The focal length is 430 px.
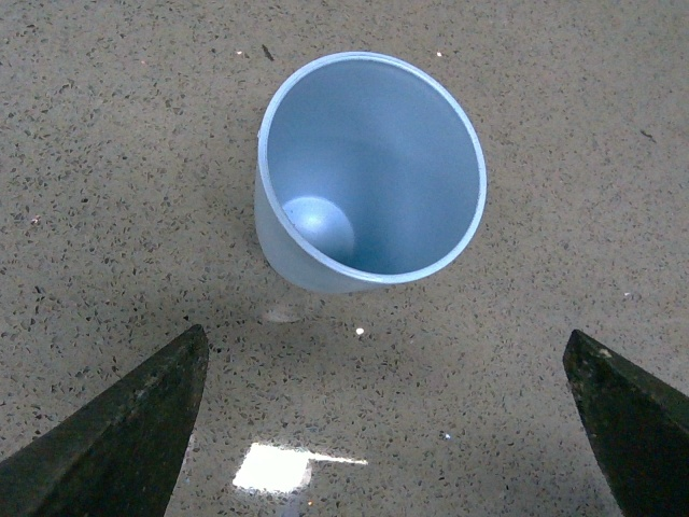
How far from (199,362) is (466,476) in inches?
7.59

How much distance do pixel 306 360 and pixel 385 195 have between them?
3.62 inches

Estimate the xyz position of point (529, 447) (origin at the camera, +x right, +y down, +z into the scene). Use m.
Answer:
(0.106, 0.105, 0.246)

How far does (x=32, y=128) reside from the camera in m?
0.205

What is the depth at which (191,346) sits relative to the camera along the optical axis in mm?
89

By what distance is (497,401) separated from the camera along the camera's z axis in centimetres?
24.6

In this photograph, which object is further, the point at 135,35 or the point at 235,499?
the point at 135,35

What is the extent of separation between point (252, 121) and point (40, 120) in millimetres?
102

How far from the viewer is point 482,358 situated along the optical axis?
0.249 meters

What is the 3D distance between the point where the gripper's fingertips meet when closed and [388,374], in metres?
0.136

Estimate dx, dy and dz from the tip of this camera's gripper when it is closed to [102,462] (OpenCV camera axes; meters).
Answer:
(-0.046, 0.011, -0.039)

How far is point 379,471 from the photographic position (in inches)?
8.63

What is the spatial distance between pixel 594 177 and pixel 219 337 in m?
0.277

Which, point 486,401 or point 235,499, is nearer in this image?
point 235,499

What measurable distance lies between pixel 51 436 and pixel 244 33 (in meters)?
0.245

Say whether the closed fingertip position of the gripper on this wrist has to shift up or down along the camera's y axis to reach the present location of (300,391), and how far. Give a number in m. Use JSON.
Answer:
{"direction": "down", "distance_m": 0.045}

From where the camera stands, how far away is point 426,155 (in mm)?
171

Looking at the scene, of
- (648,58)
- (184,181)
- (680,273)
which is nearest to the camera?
(184,181)

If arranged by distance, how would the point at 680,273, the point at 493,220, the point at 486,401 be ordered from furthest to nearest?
the point at 680,273, the point at 493,220, the point at 486,401

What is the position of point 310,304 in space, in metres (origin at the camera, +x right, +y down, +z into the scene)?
(-0.018, 0.021, 0.226)

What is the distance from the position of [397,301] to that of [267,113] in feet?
0.462

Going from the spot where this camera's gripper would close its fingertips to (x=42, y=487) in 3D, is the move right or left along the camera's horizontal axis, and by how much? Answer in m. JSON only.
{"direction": "left", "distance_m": 0.050}

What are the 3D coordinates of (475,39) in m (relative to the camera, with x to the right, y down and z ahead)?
(0.092, -0.159, 0.301)

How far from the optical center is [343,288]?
150 millimetres

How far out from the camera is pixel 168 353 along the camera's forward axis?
8.7 centimetres

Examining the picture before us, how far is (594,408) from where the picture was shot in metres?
0.090
